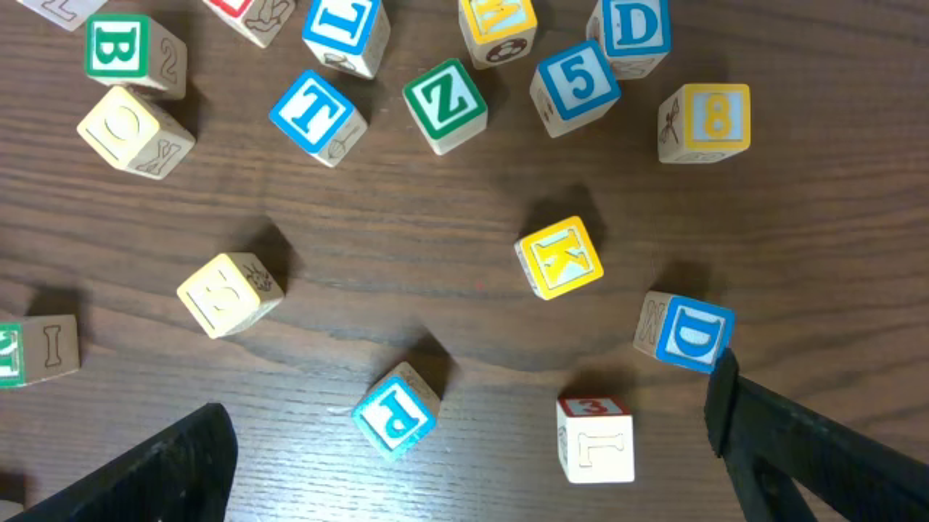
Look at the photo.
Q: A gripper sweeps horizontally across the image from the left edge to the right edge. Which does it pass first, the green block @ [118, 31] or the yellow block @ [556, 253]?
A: The green block.
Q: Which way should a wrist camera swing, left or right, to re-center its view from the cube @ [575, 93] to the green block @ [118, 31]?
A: Left.
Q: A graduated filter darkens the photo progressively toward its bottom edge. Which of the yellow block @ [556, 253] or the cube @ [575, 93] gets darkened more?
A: The yellow block.
